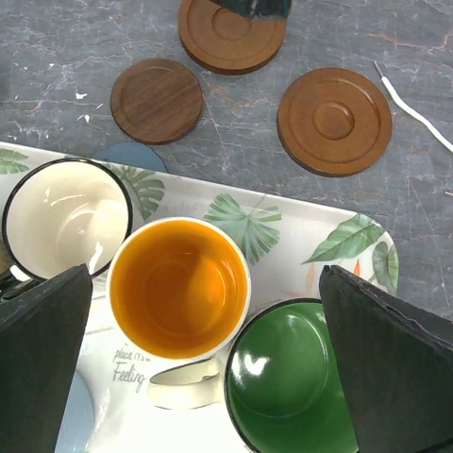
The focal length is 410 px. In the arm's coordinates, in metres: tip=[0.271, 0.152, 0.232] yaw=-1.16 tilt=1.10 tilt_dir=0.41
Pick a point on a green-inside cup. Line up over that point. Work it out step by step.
Green-inside cup: at (292, 377)
Going straight down, the gripper lands at: (205, 297)
Offset right in the picture ≈ 0.072 m
Offset up in the picture ≈ -0.066 m
Picture right, in the arm's axes = (cos(yaw), sin(yaw)) = (cos(-1.16), sin(-1.16)) = (0.399, -0.917)
Picture up, in the arm's axes = (-sin(yaw), cos(yaw)) = (0.917, 0.399)
Move = offset right × picture right + offset up × picture up = 0.072 × (0.399, -0.917) + (-0.066) × (0.917, 0.399) = (-0.032, -0.092) m
Goal = tip + move = (0.271, 0.152) + (-0.032, -0.092) = (0.239, 0.060) m
Distance to move = √((-0.032)² + (-0.092)²) = 0.097 m
Lined up to begin with (within 0.02 m)? 0.097 ≥ 0.02, so no
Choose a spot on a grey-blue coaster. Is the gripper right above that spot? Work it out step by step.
Grey-blue coaster: at (131, 156)
Going straight down, the gripper lands at: (205, 297)
Offset right in the picture ≈ -0.072 m
Offset up in the picture ≈ 0.134 m
Picture right, in the arm's axes = (cos(yaw), sin(yaw)) = (cos(-1.16), sin(-1.16)) = (0.399, -0.917)
Picture up, in the arm's axes = (-sin(yaw), cos(yaw)) = (0.917, 0.399)
Move = offset right × picture right + offset up × picture up = -0.072 × (0.399, -0.917) + 0.134 × (0.917, 0.399) = (0.094, 0.119) m
Goal = tip + move = (0.271, 0.152) + (0.094, 0.119) = (0.365, 0.271) m
Distance to move = √(0.094² + 0.119²) = 0.152 m
Lined up (within 0.02 m)? 0.152 ≥ 0.02, so no
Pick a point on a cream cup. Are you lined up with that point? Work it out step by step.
Cream cup: at (67, 217)
Going straight down, the gripper lands at: (205, 297)
Offset right in the picture ≈ -0.108 m
Offset up in the picture ≈ 0.059 m
Picture right, in the arm's axes = (cos(yaw), sin(yaw)) = (cos(-1.16), sin(-1.16)) = (0.399, -0.917)
Picture up, in the arm's axes = (-sin(yaw), cos(yaw)) = (0.917, 0.399)
Move = offset right × picture right + offset up × picture up = -0.108 × (0.399, -0.917) + 0.059 × (0.917, 0.399) = (0.011, 0.123) m
Goal = tip + move = (0.271, 0.152) + (0.011, 0.123) = (0.282, 0.275) m
Distance to move = √(0.011² + 0.123²) = 0.123 m
Lined up (within 0.02 m)? 0.123 ≥ 0.02, so no
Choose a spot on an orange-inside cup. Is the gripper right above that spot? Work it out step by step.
Orange-inside cup: at (178, 288)
Going straight down, the gripper lands at: (205, 297)
Offset right in the picture ≈ -0.023 m
Offset up in the picture ≈ 0.008 m
Picture right, in the arm's axes = (cos(yaw), sin(yaw)) = (cos(-1.16), sin(-1.16)) = (0.399, -0.917)
Picture up, in the arm's axes = (-sin(yaw), cos(yaw)) = (0.917, 0.399)
Move = offset right × picture right + offset up × picture up = -0.023 × (0.399, -0.917) + 0.008 × (0.917, 0.399) = (-0.002, 0.024) m
Goal = tip + move = (0.271, 0.152) + (-0.002, 0.024) = (0.269, 0.176) m
Distance to move = √((-0.002)² + 0.024²) = 0.024 m
Lined up (within 0.02 m)? 0.024 ≥ 0.02, so no
